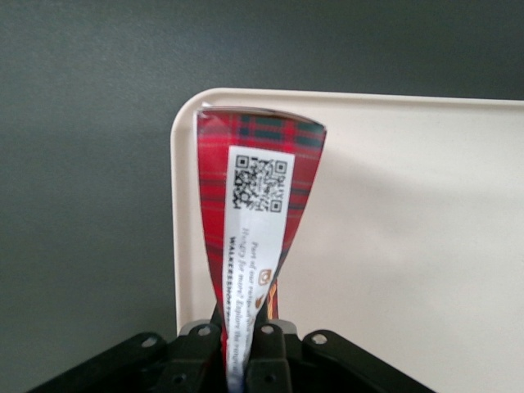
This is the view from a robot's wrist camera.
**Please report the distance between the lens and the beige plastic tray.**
approximately 24.1 cm

